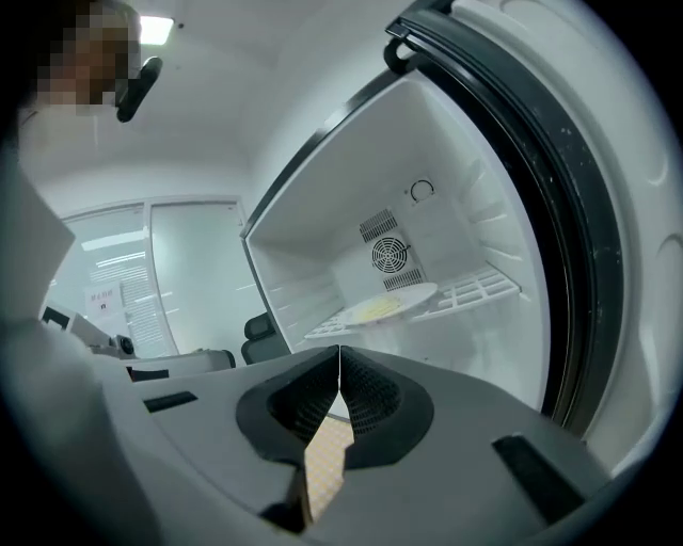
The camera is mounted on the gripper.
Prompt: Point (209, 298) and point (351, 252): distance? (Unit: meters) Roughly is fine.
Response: 1.28 meters

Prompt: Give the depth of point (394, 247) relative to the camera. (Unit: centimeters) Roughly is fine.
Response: 34 centimeters

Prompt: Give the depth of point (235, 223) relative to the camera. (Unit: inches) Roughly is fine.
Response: 57 inches

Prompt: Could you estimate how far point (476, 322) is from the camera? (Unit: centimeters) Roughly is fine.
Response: 27 centimeters

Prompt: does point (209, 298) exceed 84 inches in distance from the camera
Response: no

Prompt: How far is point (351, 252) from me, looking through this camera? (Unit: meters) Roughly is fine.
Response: 0.41 meters

